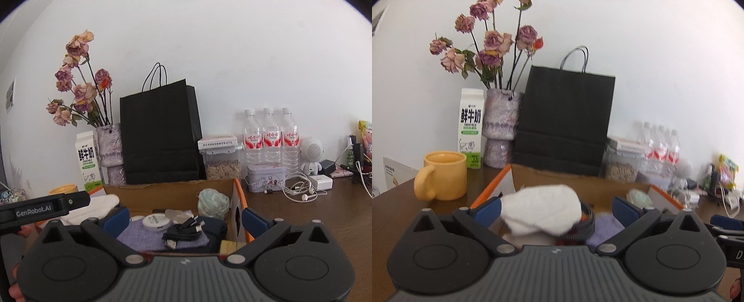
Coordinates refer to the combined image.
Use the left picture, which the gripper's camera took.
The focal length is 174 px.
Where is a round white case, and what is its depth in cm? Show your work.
Location: (156, 222)
Edge pixels: (142, 224), (170, 220)
Apparent size = √((170 - 142)² + (224 - 220)²) = 28 px
Physical size ≈ 4.0 cm
Distance from the camera = focal length · physical size / apparent size = 174 · 4.0 / 28 = 24.9 cm
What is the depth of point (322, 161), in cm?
46.3
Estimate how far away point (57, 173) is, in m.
0.87
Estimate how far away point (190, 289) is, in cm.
4.1
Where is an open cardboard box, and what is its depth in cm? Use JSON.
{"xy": [172, 193], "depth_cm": 37.4}
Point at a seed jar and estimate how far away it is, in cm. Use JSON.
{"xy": [221, 162], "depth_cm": 46.8}
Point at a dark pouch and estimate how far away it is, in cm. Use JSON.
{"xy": [215, 229], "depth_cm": 23.3}
